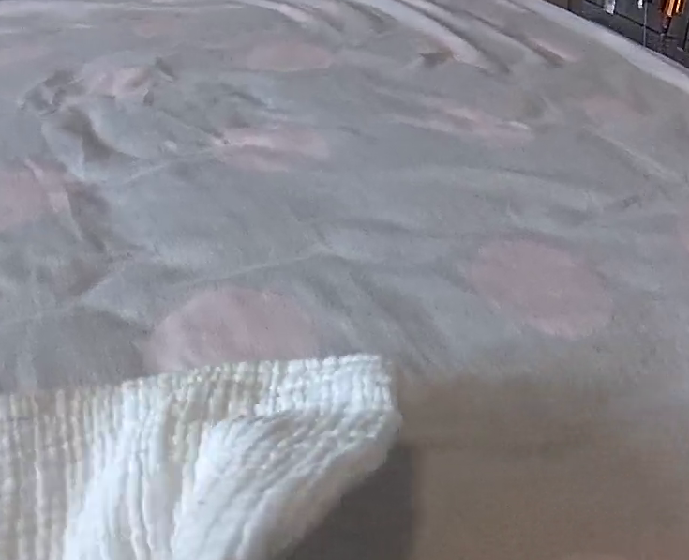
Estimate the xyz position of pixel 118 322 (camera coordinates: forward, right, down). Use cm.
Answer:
(28.4, -9.4, 1.6)

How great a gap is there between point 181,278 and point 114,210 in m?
0.075

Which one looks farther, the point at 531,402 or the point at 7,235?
the point at 7,235

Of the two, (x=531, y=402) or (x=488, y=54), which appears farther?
(x=488, y=54)

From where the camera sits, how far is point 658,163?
46.6 centimetres

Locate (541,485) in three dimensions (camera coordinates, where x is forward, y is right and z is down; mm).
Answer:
(230, 70, 67)

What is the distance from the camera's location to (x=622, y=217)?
39.1 centimetres

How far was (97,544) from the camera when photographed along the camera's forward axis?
0.545 feet

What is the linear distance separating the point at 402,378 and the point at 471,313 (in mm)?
55

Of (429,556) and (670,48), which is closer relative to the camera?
(429,556)

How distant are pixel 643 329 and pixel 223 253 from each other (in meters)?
0.199

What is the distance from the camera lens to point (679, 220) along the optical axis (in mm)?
400

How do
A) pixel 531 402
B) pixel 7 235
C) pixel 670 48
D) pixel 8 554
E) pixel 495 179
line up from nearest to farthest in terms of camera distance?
1. pixel 8 554
2. pixel 531 402
3. pixel 7 235
4. pixel 495 179
5. pixel 670 48

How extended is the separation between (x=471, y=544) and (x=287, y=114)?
329 millimetres

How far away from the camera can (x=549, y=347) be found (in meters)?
0.290

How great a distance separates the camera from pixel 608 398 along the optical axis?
0.268 m

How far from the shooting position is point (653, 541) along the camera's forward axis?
0.702 ft

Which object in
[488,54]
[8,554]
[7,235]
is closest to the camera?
[8,554]

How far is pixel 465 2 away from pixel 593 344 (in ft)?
2.096

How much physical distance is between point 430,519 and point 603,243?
0.689 ft

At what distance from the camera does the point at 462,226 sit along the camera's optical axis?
362 mm

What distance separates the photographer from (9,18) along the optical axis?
76.1 centimetres

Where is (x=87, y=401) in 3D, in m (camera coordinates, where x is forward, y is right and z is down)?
(0.236, -0.091, 0.042)
